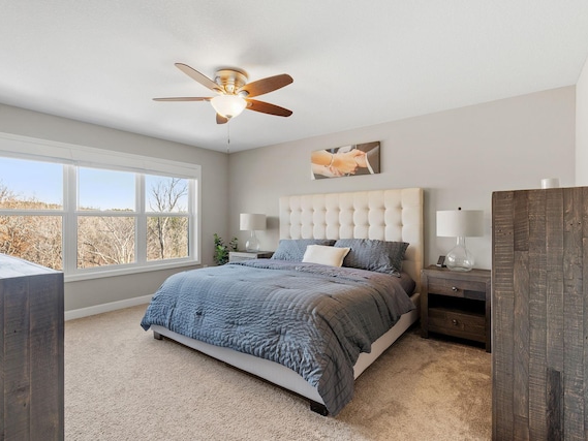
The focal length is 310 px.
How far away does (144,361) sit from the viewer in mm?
2551

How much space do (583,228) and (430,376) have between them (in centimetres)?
158

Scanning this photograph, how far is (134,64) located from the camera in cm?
235

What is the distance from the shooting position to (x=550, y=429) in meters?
1.38

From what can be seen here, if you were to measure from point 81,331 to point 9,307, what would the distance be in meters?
3.16

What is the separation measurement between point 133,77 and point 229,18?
1.21 m

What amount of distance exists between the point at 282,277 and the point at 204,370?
38.9 inches

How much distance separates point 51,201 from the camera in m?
3.52

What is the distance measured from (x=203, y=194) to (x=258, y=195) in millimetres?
926

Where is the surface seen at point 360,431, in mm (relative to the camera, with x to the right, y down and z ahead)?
(372, 1196, 1777)

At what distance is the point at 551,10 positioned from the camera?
186cm

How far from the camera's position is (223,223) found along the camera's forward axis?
215 inches

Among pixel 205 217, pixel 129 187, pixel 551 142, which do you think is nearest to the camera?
pixel 551 142

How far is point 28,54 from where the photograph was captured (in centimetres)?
218

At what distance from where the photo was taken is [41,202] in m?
3.44

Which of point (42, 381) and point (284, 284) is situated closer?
point (42, 381)

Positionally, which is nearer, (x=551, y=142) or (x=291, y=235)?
(x=551, y=142)

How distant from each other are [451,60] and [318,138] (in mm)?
2189

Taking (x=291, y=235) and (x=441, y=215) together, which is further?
(x=291, y=235)

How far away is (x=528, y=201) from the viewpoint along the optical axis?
55.9 inches

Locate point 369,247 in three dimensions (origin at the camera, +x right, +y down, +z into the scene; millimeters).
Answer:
(837, 301, 3507)

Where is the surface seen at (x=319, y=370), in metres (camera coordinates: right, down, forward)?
(0.15, 0.88, 1.82)

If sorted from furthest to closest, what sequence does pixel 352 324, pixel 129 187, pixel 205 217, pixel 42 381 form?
pixel 205 217 > pixel 129 187 > pixel 352 324 > pixel 42 381
